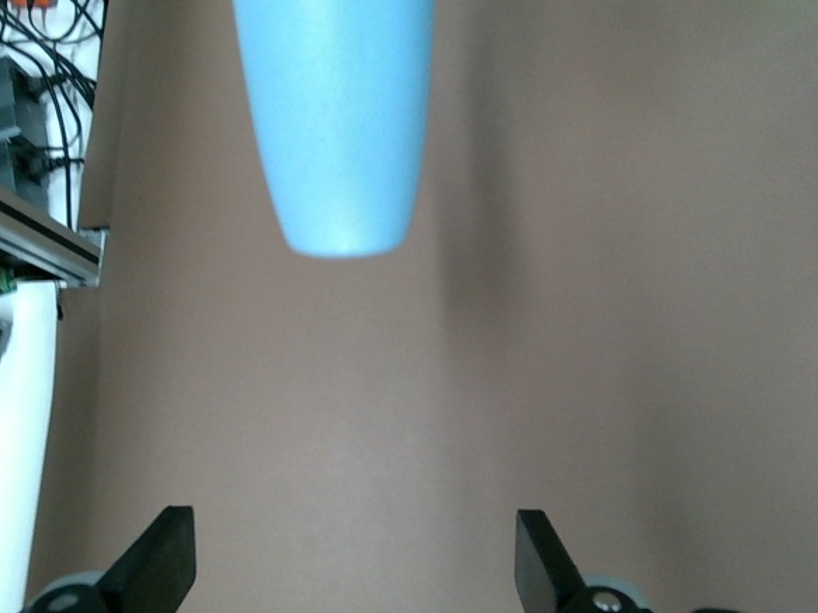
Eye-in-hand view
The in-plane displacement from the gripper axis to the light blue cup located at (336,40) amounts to 1.1 cm to the left and 16.2 cm up.
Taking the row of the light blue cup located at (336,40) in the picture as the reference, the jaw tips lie below it.
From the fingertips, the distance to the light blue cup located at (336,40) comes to 17.2 cm.
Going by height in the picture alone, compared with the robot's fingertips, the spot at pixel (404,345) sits higher.
